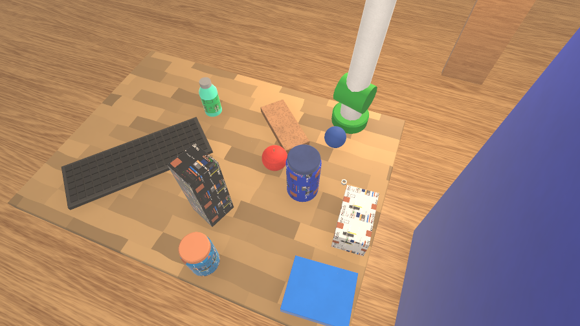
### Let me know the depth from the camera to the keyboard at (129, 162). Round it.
Roughly 84 cm

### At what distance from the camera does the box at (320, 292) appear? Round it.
Roughly 65 cm

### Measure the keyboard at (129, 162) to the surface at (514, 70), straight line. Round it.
Roughly 215 cm

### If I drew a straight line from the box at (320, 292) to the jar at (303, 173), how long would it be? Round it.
Roughly 24 cm

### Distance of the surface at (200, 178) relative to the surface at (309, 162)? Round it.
Roughly 22 cm

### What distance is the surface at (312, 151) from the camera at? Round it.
Roughly 71 cm

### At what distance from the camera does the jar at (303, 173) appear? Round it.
Roughly 68 cm

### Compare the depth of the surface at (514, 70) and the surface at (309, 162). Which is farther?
The surface at (514, 70)

